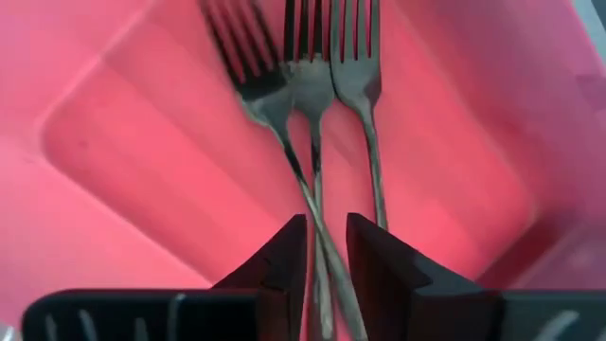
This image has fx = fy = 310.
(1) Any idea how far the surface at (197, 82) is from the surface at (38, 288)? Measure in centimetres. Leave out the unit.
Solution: 12.8
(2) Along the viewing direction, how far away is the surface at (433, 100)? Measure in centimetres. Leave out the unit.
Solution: 16.3
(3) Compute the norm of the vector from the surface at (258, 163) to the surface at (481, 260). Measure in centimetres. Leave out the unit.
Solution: 15.0
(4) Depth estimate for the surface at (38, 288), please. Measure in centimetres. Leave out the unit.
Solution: 15.0
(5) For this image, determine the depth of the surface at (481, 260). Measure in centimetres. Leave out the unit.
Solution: 18.9
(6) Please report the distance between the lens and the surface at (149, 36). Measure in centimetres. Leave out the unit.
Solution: 13.6
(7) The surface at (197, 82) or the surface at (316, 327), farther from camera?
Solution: surface at (316, 327)
